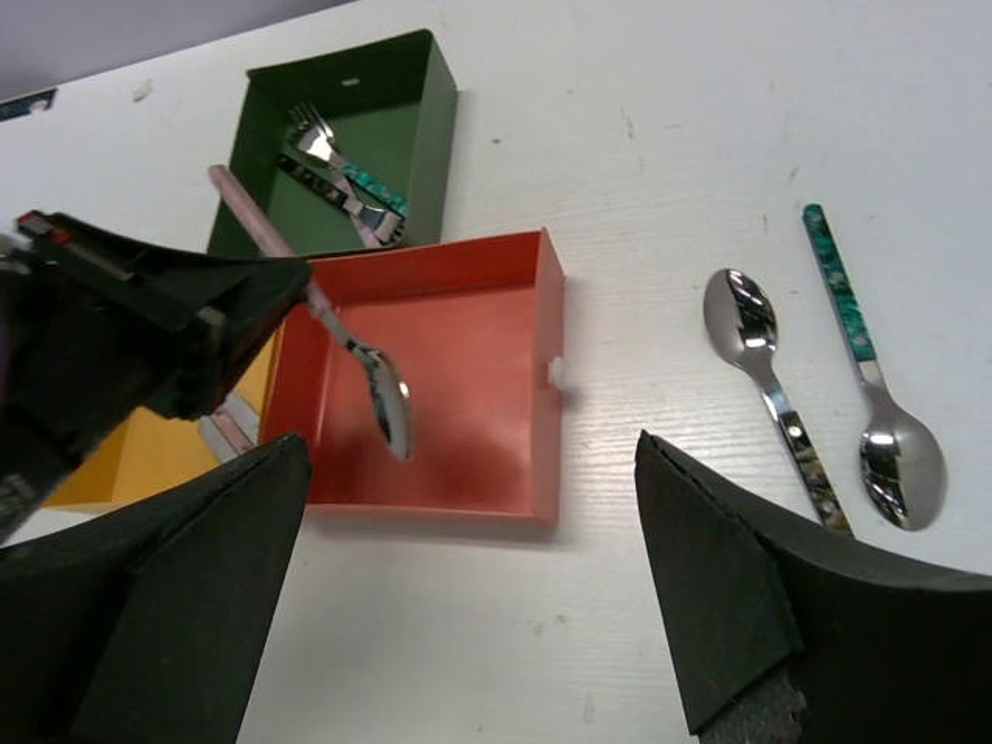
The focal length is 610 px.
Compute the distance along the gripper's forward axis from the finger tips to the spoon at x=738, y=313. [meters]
0.191 meters
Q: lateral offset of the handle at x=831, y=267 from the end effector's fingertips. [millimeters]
right 219 millimeters
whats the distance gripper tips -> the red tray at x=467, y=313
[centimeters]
32.1 centimeters
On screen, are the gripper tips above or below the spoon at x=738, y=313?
below
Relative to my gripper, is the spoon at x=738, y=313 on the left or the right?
right
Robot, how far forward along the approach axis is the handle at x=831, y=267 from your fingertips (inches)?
8.6 inches
